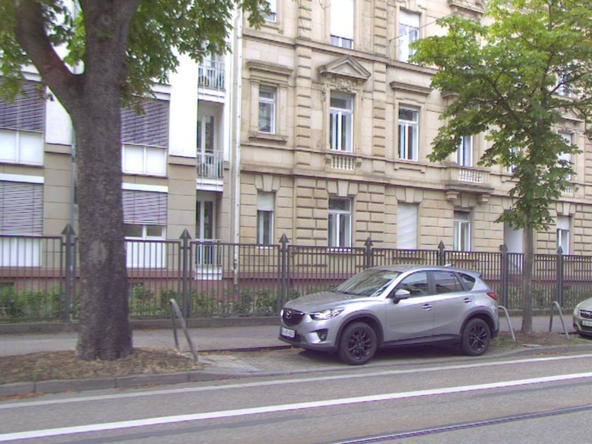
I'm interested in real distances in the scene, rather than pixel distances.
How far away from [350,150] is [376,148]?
1200 mm

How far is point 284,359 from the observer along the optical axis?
974 centimetres

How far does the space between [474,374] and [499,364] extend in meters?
1.34

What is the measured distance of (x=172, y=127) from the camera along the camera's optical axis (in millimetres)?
19629

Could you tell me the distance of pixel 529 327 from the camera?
13.5 meters

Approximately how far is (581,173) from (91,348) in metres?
26.7

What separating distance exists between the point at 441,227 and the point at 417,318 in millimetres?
14959

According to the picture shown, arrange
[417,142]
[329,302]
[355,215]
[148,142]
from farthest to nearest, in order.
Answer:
[417,142] → [355,215] → [148,142] → [329,302]

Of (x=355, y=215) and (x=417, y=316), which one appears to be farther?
(x=355, y=215)

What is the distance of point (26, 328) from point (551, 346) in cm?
1082

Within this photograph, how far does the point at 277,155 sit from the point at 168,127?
404 centimetres

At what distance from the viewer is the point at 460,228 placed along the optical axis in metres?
25.8

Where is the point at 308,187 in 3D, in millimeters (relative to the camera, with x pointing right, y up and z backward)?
(481, 1202, -21712)

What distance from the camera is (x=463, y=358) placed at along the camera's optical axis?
10.4m

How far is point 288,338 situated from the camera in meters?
9.90

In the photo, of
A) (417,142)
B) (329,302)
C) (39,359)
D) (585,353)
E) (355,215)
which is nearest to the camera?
(39,359)

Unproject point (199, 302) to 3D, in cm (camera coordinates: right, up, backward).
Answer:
(-233, -186, -1397)

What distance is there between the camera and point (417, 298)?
10369mm

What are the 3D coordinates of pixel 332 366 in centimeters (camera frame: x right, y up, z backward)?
(60, -229, -945)

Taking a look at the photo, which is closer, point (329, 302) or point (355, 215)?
point (329, 302)

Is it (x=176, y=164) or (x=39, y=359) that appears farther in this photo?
(x=176, y=164)

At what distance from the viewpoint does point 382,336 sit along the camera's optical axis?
997 centimetres

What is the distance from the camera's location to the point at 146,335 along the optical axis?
1169 cm
